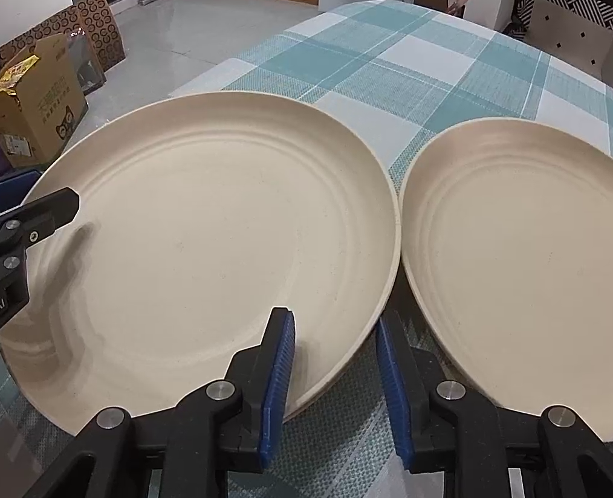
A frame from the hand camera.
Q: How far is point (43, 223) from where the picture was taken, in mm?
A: 144 mm
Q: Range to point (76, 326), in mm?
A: 152 mm
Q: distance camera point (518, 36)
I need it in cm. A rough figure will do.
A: 132 cm
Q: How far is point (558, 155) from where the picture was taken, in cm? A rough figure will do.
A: 20 cm
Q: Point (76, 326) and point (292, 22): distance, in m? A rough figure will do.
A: 1.59 m
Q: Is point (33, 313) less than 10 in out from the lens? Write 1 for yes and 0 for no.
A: 1
